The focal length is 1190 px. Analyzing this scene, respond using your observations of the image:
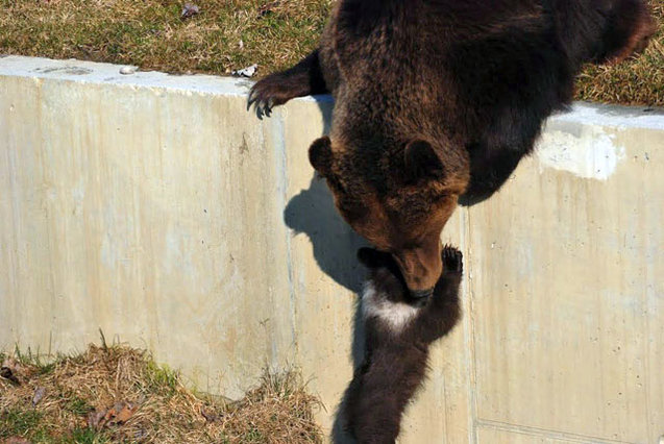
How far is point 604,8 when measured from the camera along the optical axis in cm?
618

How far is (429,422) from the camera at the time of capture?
6.37 m

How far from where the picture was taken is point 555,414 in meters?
6.04

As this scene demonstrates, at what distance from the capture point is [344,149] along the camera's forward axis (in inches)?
211

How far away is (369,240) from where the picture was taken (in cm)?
543

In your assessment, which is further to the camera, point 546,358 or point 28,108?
point 28,108

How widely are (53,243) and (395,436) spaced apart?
2.44 metres

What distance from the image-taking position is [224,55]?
727cm

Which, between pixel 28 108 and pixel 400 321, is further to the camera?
pixel 28 108

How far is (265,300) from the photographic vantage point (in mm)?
6645

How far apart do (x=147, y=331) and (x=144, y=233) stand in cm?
60

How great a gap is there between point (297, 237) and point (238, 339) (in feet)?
2.51

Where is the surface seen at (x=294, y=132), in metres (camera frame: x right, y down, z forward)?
(-0.20, -0.47, 6.32)

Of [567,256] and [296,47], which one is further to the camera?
[296,47]

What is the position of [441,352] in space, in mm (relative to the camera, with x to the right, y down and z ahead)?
(568, 679, 6195)

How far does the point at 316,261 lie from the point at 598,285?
153 centimetres

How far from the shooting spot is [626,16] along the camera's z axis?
646 centimetres

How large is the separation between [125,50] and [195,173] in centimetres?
142

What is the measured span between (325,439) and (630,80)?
8.43 feet

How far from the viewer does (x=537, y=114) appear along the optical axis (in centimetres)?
557

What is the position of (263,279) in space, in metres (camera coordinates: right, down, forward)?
(-0.38, 0.32, 6.62)
